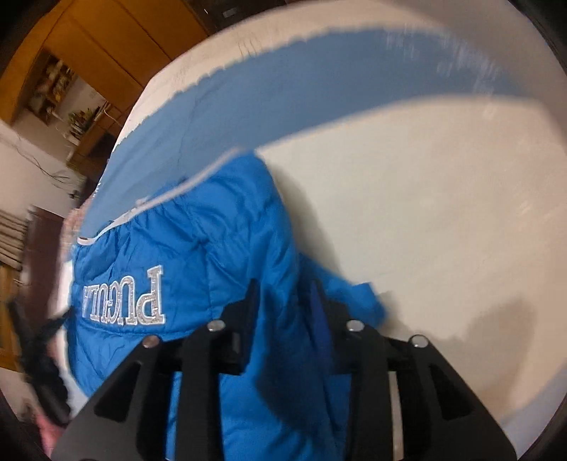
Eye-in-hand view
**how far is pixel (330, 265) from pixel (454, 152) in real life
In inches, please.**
6.5 inches

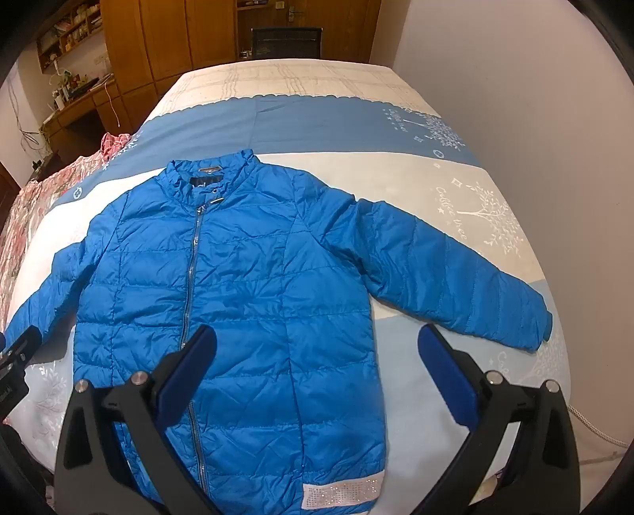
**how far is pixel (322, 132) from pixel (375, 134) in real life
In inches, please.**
4.9 inches

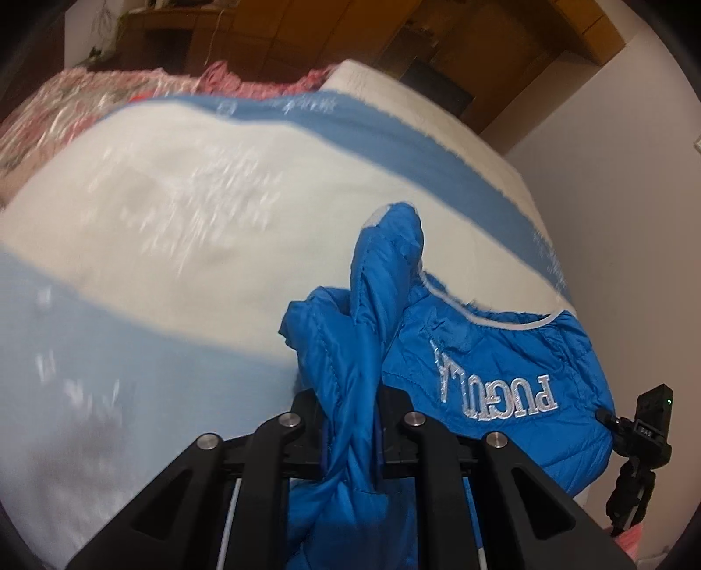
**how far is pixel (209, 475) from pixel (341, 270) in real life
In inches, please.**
9.9 inches

